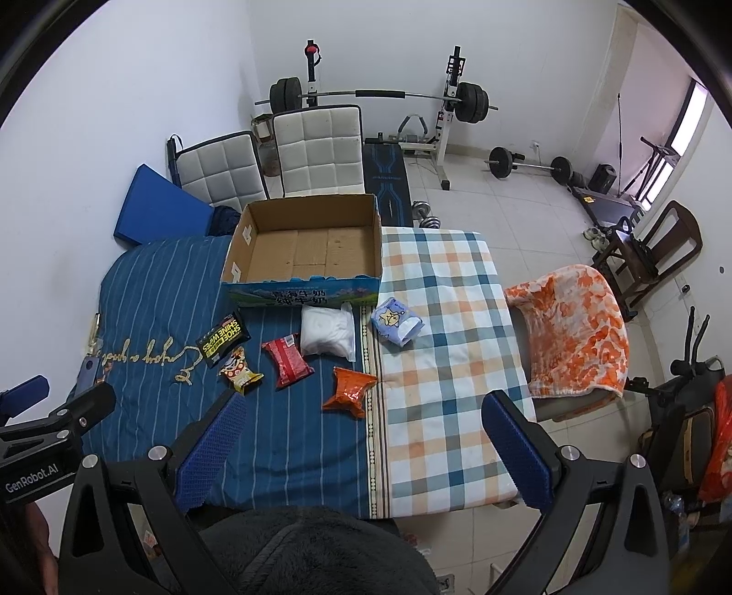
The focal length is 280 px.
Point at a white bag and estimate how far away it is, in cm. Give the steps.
Location: (327, 336)
Edges: (300, 334), (354, 332)
Span in the image = √((354 − 300)² + (334 − 332)²) = 54 px
Actual span ≈ 10.7 cm
Depth = focal length × actual span / span in the image = 280 × 10.7 / 54 = 55.5 cm
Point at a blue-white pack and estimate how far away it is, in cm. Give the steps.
Location: (396, 320)
Edges: (382, 337), (408, 308)
Span in the image = √((408 − 382)² + (337 − 308)²) = 39 px
Actual span ≈ 8.0 cm
Depth = focal length × actual span / span in the image = 280 × 8.0 / 39 = 57.4 cm
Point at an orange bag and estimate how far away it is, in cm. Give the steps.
Location: (350, 391)
Edges: (345, 410), (355, 371)
Span in the image = √((355 − 345)² + (410 − 371)²) = 40 px
Actual span ≈ 7.6 cm
Depth = focal length × actual span / span in the image = 280 × 7.6 / 40 = 53.2 cm
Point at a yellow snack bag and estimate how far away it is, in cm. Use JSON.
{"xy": [238, 370], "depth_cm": 51.2}
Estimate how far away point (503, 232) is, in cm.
175.0
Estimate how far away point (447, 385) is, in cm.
53.9
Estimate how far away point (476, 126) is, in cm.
194.0
